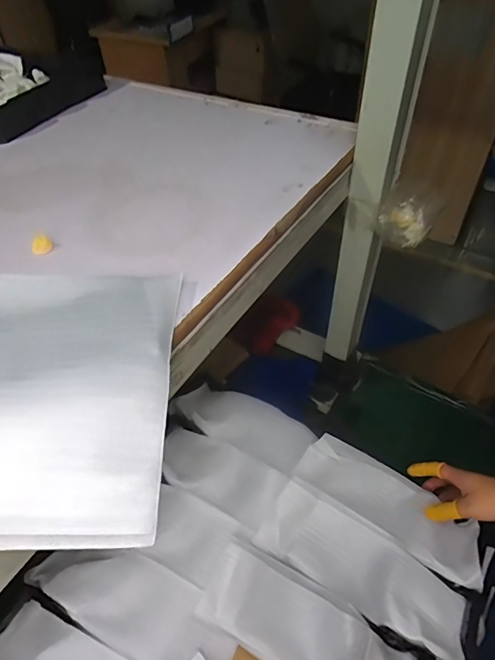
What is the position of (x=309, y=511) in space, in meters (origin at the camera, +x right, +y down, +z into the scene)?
(0.079, 0.228, 0.539)

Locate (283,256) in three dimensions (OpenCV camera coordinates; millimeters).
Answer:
(36, -72, 419)

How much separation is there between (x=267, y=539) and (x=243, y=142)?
48.8cm

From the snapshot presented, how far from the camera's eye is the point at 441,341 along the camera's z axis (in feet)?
4.459

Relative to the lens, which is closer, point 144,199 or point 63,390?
point 63,390

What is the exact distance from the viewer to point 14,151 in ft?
1.745

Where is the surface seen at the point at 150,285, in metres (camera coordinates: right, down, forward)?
(-0.073, -0.034, 0.324)

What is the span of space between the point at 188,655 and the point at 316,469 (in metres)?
0.254

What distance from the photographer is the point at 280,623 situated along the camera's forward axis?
0.463 metres

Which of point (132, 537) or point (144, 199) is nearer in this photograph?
point (132, 537)

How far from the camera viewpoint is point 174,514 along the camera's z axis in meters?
0.549

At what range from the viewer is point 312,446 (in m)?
0.581

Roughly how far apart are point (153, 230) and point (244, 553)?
0.372 m

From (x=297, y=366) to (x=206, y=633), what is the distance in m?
0.496

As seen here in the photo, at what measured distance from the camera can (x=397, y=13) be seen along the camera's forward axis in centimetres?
36.5

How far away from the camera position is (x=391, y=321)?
1.470 meters

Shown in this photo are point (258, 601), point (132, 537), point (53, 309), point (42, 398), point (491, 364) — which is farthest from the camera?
point (491, 364)

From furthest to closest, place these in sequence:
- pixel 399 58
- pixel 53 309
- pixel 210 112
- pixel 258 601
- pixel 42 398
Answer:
pixel 210 112, pixel 258 601, pixel 399 58, pixel 53 309, pixel 42 398

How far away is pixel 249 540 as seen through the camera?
0.536 metres

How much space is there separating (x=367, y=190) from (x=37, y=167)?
0.382 metres

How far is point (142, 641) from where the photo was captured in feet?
1.554

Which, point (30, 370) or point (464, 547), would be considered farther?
point (464, 547)

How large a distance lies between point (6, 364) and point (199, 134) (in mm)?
373
